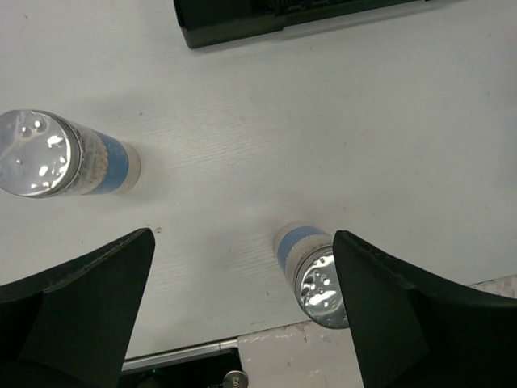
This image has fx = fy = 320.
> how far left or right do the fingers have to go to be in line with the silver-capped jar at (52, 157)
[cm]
Roughly 12.2 centimeters left.
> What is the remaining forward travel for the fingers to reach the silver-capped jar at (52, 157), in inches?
It's 2.5 inches.
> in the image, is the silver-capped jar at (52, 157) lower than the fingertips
No.
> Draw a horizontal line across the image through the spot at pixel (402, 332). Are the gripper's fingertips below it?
No.
